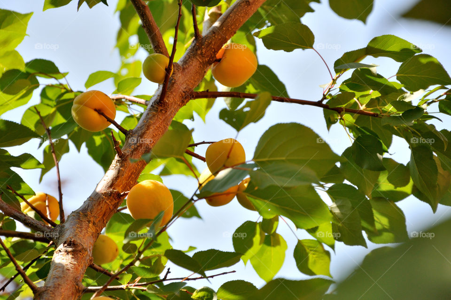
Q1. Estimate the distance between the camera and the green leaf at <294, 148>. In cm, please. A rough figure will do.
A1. 38 centimeters, roughly.

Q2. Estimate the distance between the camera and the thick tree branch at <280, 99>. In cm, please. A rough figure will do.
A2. 53 centimeters, roughly.

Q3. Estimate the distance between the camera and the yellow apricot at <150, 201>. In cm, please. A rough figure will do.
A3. 47 centimeters, roughly.

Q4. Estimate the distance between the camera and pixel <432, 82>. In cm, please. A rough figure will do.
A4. 53 centimeters, roughly.

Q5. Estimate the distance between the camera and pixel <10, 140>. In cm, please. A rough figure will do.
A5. 51 centimeters, roughly.

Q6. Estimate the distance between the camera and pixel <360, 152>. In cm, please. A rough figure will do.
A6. 52 centimeters, roughly.

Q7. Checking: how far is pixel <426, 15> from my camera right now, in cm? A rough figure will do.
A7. About 21 centimeters.

